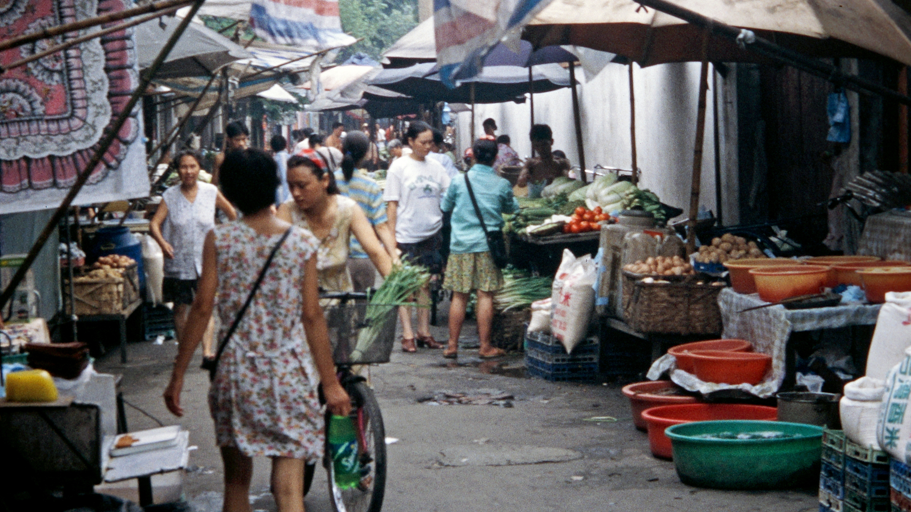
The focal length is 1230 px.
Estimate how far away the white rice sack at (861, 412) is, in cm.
612.9
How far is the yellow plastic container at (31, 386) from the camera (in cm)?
560.5
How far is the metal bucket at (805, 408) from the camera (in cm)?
734.0
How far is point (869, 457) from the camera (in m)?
6.008
